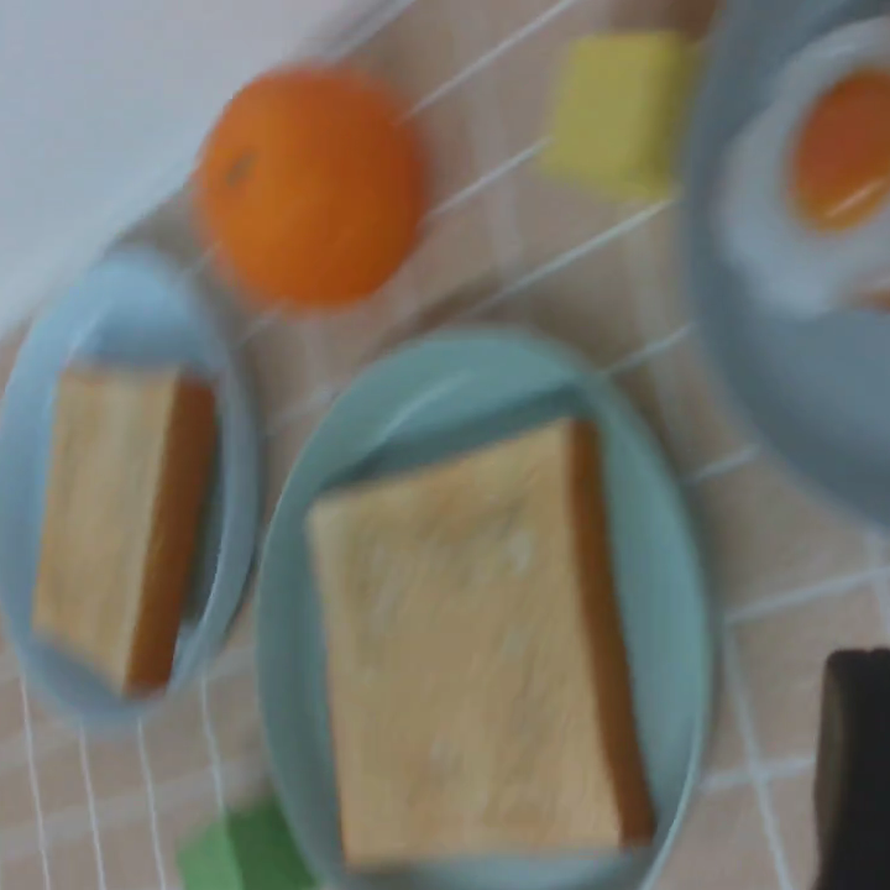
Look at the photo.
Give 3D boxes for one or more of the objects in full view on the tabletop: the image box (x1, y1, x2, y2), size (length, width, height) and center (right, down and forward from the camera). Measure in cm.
yellow block: [540, 31, 697, 200]; [4.1, 3.1, 3.4]; [5.4, -8.9, 30.6] cm

